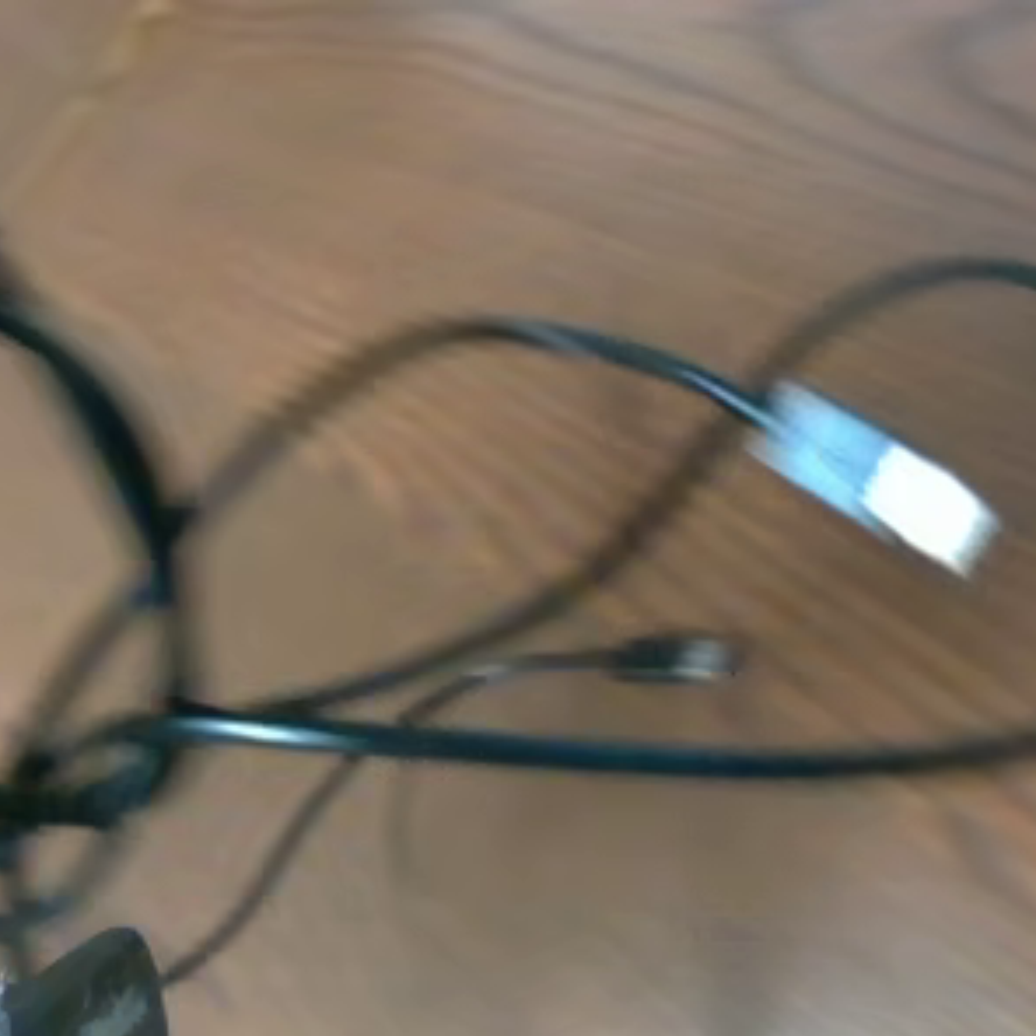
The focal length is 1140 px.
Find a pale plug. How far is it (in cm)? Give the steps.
Position in the image: (887, 495)
Edge pixels: (844, 512), (890, 437)
Size in pixels = √((890 - 844)² + (512 - 437)²) = 88 px
True size ≈ 2.6 cm
Depth = focal length × true size / size in pixels = 1140 × 2.6 / 88 = 33.7 cm
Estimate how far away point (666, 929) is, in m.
0.33
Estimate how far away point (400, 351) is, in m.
0.50
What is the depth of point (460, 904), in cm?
37.4
